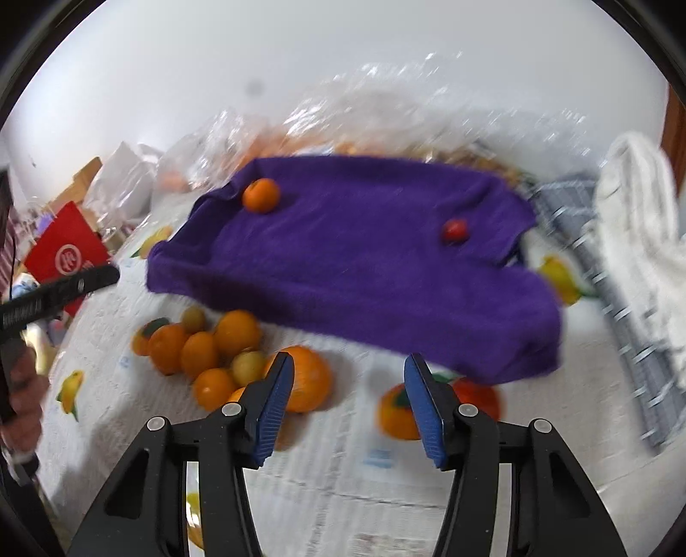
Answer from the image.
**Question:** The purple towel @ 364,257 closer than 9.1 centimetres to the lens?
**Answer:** No

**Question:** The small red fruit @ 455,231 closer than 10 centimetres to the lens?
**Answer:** No

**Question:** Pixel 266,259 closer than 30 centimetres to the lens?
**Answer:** Yes

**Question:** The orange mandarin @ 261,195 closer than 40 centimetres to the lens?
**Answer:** Yes

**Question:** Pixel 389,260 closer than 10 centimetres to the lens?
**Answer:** No

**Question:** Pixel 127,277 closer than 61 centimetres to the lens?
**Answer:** Yes

